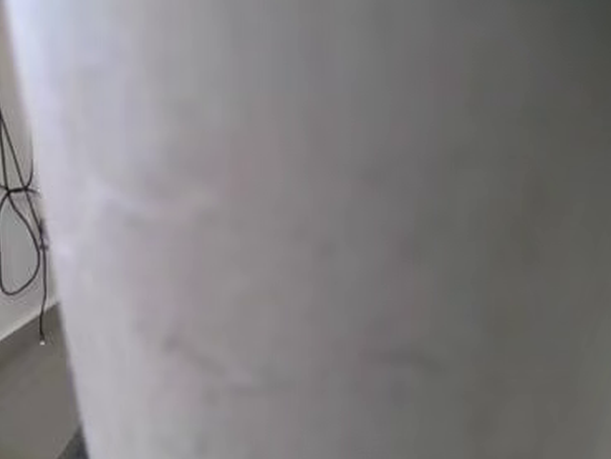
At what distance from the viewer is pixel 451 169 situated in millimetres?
49

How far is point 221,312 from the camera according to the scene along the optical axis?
0.178 feet

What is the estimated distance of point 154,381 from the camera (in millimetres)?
58

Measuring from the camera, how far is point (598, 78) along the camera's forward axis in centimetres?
4.7

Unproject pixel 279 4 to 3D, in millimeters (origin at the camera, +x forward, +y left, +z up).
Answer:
(48, 2, 16)

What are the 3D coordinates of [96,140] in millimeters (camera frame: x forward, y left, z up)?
(55, 17, 7)

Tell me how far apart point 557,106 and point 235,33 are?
0.023 metres

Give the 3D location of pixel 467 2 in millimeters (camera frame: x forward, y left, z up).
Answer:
(46, -11, 15)

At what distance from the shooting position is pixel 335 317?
2.04 inches

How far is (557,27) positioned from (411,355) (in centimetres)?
2.5

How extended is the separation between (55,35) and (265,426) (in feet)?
0.120

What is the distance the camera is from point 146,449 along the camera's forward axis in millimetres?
60

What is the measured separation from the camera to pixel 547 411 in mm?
53

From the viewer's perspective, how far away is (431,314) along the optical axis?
0.051m

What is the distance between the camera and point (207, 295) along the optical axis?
0.178ft

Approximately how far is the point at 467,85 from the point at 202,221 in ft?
0.072
